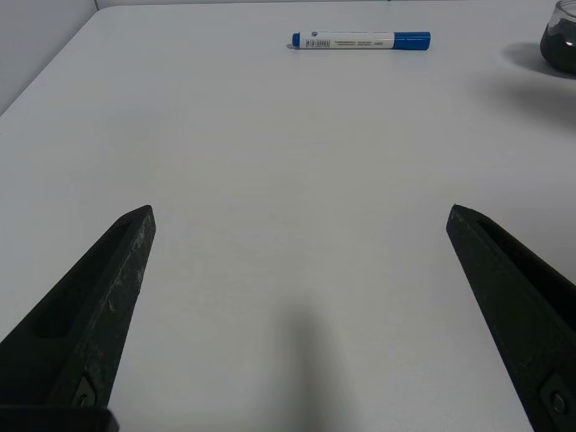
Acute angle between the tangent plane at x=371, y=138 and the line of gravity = 90°
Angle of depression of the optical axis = 43°
